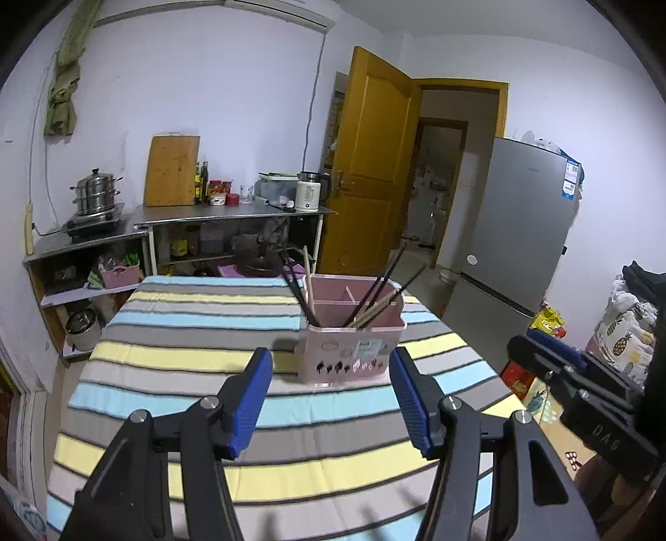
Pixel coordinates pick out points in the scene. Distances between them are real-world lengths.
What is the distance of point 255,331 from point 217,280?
0.851ft

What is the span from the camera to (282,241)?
70.12 inches

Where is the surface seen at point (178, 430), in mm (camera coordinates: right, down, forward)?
(-49, 47, 63)

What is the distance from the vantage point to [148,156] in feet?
3.597

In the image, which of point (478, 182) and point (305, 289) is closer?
point (305, 289)

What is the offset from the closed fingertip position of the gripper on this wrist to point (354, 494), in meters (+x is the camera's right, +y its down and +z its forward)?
(0.028, 0.201, 0.088)

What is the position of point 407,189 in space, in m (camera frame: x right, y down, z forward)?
(1.104, -1.366, 3.313)

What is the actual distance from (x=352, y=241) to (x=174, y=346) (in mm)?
1716

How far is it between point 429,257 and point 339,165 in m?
2.467

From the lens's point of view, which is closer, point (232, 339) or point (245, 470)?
point (245, 470)

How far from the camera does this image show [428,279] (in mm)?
2814

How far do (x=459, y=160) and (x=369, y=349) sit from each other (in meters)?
3.158

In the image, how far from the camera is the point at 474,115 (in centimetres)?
219.4

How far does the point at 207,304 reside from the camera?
1.655 ft

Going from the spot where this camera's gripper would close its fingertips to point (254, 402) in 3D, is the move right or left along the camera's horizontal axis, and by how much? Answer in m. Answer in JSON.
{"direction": "left", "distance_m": 0.029}

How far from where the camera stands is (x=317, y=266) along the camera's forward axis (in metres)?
1.863

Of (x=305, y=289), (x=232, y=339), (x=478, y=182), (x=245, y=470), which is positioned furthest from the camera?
(x=478, y=182)

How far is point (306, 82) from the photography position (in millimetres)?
1437

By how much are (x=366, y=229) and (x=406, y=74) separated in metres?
1.411

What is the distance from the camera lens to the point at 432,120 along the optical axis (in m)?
2.682

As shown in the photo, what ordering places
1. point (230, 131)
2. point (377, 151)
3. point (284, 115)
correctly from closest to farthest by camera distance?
point (230, 131) < point (284, 115) < point (377, 151)

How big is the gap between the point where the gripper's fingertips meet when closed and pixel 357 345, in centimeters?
22.9

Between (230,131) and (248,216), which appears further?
(230,131)

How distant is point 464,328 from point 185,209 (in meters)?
1.685

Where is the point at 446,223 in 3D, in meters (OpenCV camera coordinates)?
(1.494, -0.797, 2.963)

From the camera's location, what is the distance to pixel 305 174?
1397 mm

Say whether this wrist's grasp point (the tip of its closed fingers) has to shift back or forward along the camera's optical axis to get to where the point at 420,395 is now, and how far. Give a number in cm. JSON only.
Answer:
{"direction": "back", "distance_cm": 5.0}
